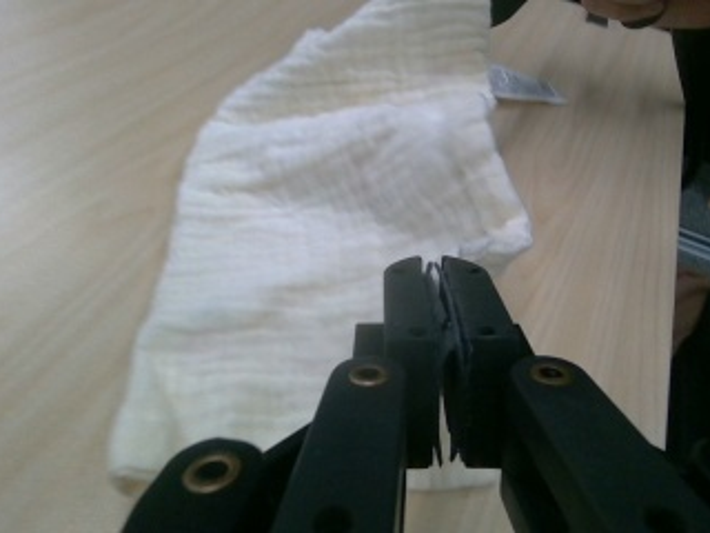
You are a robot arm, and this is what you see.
1. The spot at pixel 56,456 closer than the spot at pixel 611,356? Return a boolean.
true
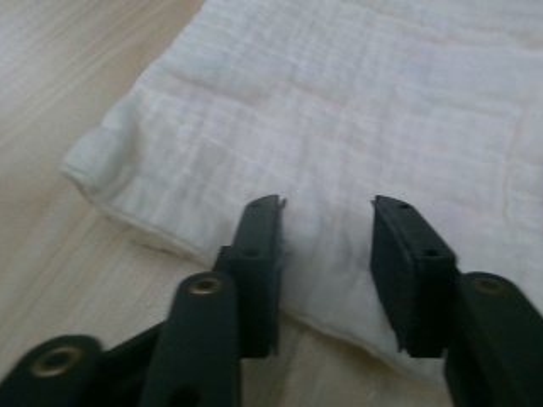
2. The spot at pixel 263,304 closer than the spot at pixel 182,75? Return a boolean.
true
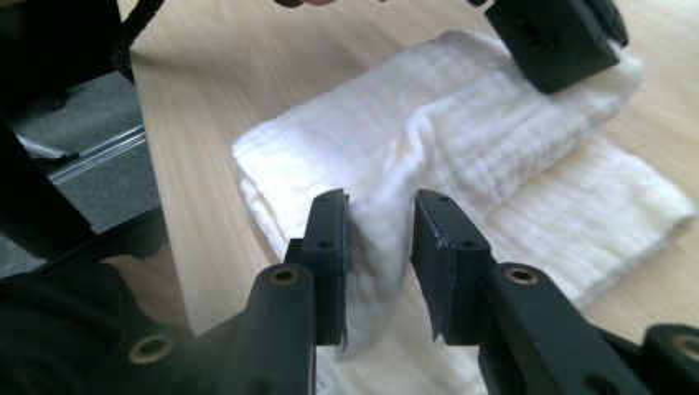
3. The spot at pixel 576,288 closer than the spot at pixel 635,134? Return a boolean.
true
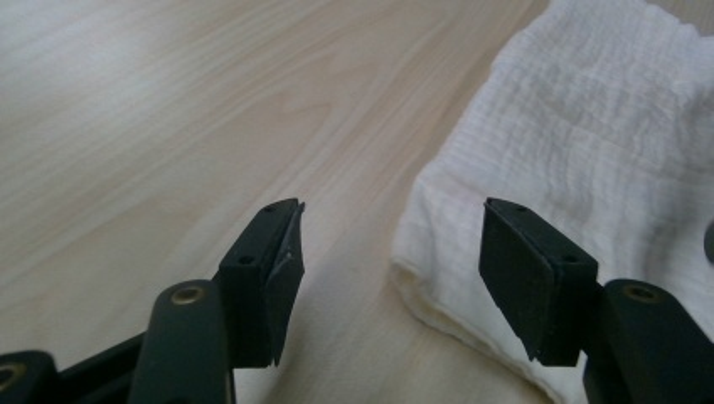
4. The spot at pixel 91,184 closer than the spot at pixel 500,116? Return a boolean.
true
